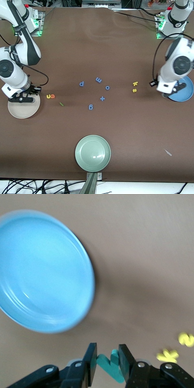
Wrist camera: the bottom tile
- end effector to the blue plate at (x=36, y=270) axial: 4.5 in
- the blue plate at (x=36, y=270) offset left or right of the gripper: left 5.2 in
- in-hand camera vertical offset from the gripper axis to the blue plate at (x=36, y=270): up 3.6 in
